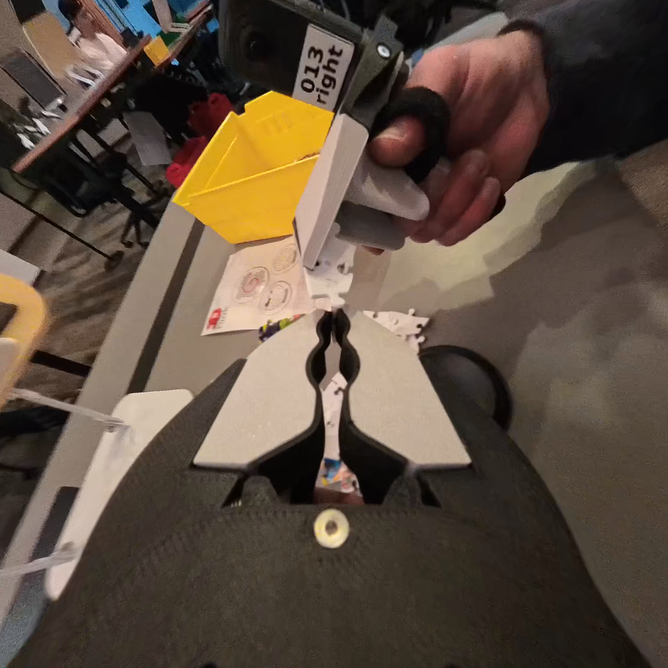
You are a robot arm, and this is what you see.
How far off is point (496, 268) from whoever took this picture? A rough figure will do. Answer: Around 25 centimetres.
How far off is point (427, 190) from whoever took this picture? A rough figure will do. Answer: Around 16 centimetres.
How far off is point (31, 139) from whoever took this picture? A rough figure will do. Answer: Around 178 centimetres.
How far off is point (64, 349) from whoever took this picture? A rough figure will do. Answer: Around 235 centimetres.
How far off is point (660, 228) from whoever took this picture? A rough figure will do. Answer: Around 21 centimetres.
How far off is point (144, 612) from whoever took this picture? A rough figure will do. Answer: Around 4 centimetres.
